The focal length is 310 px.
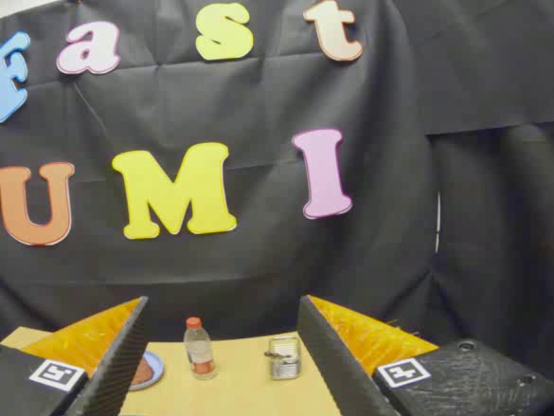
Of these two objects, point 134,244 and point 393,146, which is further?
point 393,146

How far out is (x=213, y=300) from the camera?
0.945 metres

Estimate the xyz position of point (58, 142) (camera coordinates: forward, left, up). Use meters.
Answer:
(0.774, 0.698, 0.221)

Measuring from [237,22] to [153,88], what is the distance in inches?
15.44

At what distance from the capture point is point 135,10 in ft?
2.480

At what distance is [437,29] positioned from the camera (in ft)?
2.466

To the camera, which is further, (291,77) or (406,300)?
(406,300)

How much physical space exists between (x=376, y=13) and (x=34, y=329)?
6.224 feet

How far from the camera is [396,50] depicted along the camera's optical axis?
0.898 metres

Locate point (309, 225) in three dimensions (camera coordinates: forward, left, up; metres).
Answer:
(0.975, -0.104, -0.064)

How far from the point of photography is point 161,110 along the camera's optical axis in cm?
83.8

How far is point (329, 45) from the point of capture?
889mm

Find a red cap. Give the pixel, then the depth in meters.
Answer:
(193, 324), 0.602 meters

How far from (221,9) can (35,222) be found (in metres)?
1.058

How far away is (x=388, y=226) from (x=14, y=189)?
128.8 cm

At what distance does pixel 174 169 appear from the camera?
34.49 inches

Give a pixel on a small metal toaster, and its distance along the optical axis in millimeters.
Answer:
(285, 357), 648 millimeters

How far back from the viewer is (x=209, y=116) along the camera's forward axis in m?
0.872

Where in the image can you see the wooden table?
(229,406)
